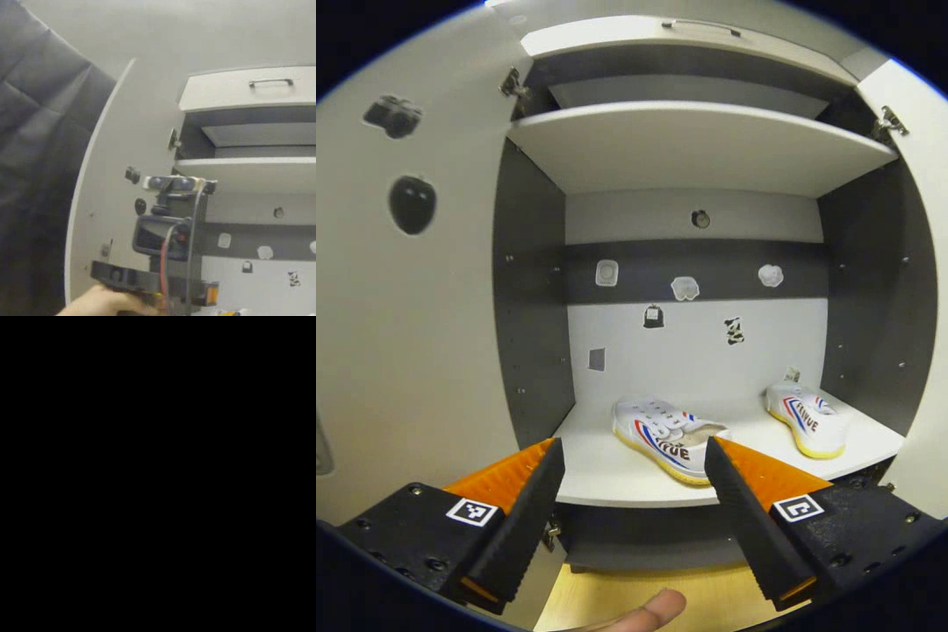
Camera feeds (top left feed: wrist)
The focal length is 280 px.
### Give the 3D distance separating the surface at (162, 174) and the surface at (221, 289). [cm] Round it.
45 centimetres

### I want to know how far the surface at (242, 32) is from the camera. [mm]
2036 millimetres

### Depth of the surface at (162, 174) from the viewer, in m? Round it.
0.67 metres

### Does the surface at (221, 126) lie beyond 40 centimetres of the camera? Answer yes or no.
yes

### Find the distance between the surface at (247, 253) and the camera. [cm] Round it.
76 centimetres

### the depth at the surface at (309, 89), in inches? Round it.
24 inches

